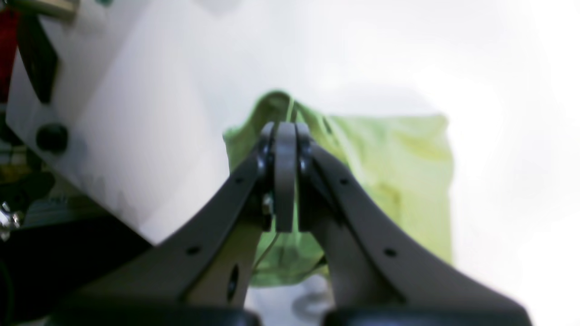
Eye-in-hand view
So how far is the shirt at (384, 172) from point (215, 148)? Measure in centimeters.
approx. 22.3 centimeters
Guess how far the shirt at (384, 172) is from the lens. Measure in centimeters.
approx. 22.4 centimeters
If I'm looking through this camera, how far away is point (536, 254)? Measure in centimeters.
approx. 18.9 centimeters
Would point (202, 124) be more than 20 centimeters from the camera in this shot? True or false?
true
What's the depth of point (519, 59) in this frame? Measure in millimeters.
approx. 192 millimeters
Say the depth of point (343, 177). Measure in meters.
approx. 0.084 meters
